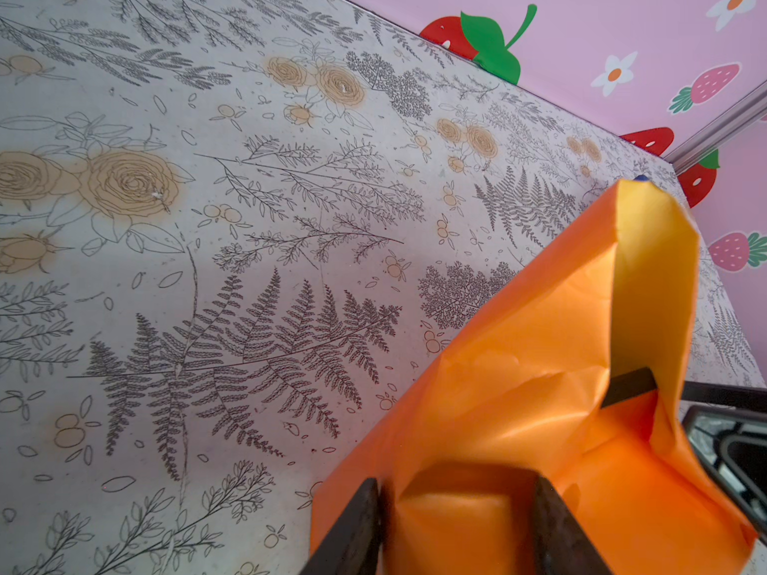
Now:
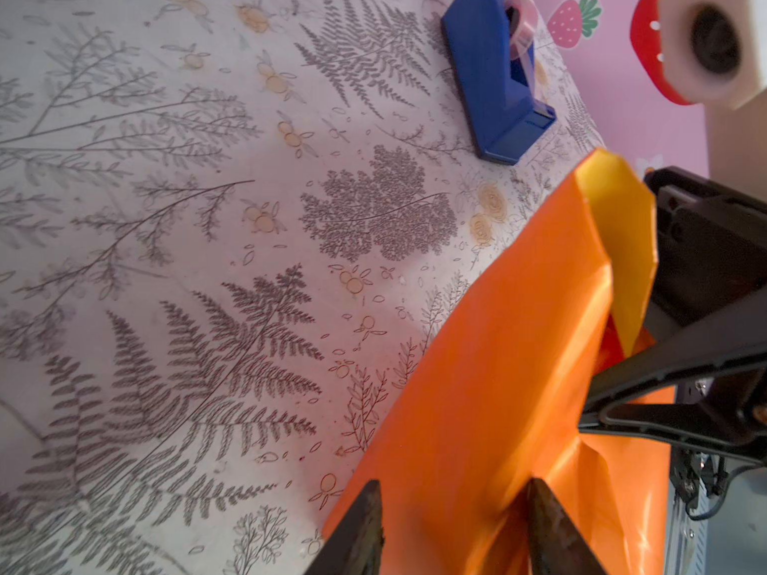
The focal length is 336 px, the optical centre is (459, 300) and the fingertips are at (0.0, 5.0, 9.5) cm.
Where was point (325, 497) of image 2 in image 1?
[308, 501]
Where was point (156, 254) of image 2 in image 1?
[321, 253]
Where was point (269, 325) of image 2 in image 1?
[356, 334]
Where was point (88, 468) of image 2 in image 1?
[198, 348]
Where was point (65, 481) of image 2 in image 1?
[183, 347]
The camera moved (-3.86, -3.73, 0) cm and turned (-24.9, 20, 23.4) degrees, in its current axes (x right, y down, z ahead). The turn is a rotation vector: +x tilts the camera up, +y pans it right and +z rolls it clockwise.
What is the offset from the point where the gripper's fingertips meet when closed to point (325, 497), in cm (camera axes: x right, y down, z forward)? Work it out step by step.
In image 1: (308, 501)
Lens distortion: small
Corrected for the turn = (308, 501) rotated by (24.9, -20, -23.4) degrees = (258, 420)
Parallax in y = 420 − 497 = -77 px
Pixels from centre = 420 − 300 = 120 px
Depth = (focal length × move down − pixels from centre × move ahead) / parallax = (336 × (-3.73) − 120 × 0) / (-77) = (-1253.28 − 0) / (-77) = -1253.28 / (-77) = 16.3 cm
Right of the camera ≈ -6.4 cm
Down from the camera ≈ 8.9 cm
Offset = (right, down, depth) − fingertips = (-6.4, 8.9, 16.3) − (0.0, 5.0, 9.5) = (-6.4, 3.9, 6.8) cm
Is that point where the fingertips would close? no
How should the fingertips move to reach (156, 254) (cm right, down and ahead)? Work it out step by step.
In image 1: (321, 253)
Lens distortion: small
Corrected for the turn = (321, 253) rotated by (24.9, -20, -23.4) degrees = (67, 171)
Parallax in x = 67 − 156 = -89 px
Pixels from centre = 67 − 459 = -392 px
Depth = (focal length × move right − pixels from centre × move ahead) / parallax = (336 × (-3.86) − (-392) × 0) / (-89) = (-1296.96 − 0) / (-89) = -1296.96 / (-89) = 14.6 cm
Right of the camera = (x − centre x) × depth / focal length = (156 − 459) × 14.6 / 336 = -13.2 cm
Down from the camera = (y − centre y) × depth / focal length = (254 − 300) × 14.6 / 336 = -2.0 cm
Offset = (right, down, depth) − fingertips = (-13.2, -2.0, 14.6) − (0.0, 5.0, 9.5) = (-13.2, -7.0, 5.1) cm
Is that point where the fingertips would close? no
